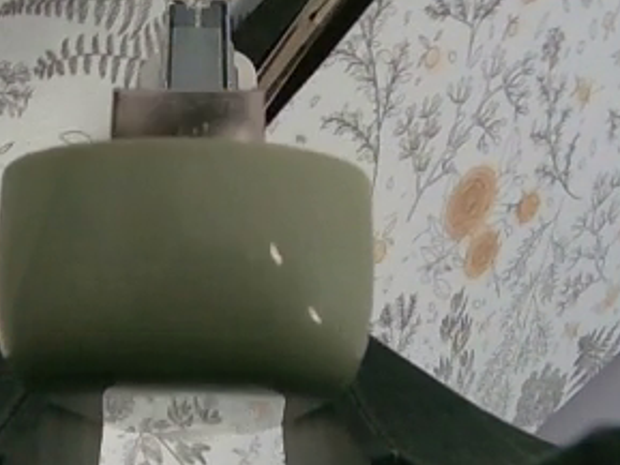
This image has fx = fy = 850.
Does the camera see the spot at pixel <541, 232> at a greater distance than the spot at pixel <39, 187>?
Yes

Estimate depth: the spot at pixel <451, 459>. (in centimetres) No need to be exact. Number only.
7

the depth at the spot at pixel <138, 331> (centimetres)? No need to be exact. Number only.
8

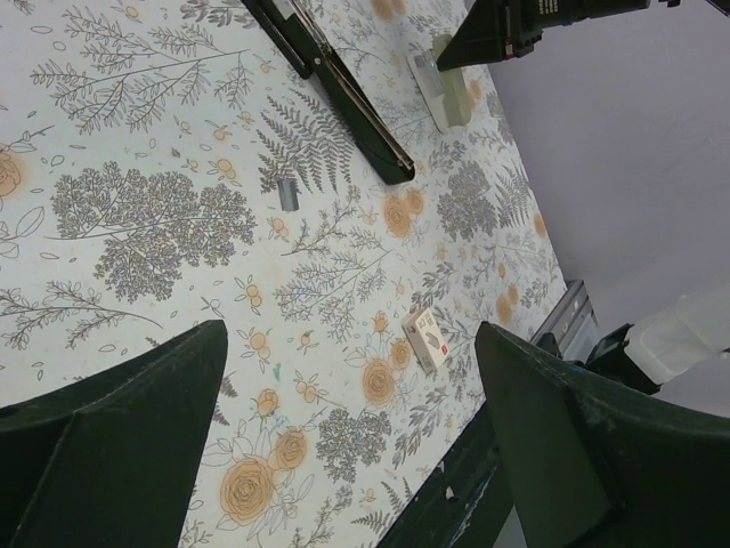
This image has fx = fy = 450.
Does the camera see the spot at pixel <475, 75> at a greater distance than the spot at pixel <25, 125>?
Yes

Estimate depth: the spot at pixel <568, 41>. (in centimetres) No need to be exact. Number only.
67

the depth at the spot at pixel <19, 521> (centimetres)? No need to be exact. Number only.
6

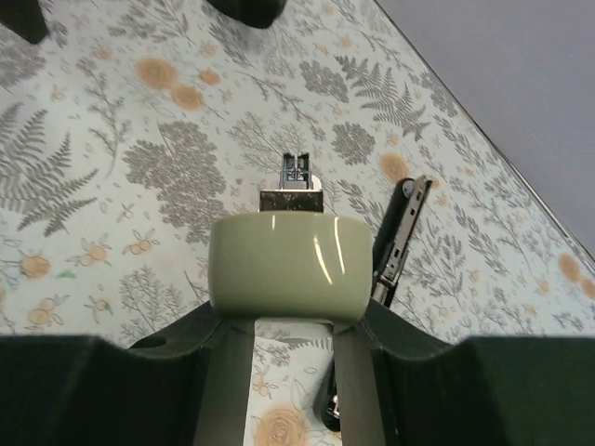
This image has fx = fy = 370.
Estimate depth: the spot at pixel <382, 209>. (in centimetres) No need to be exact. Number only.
42

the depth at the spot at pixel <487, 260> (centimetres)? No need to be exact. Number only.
45

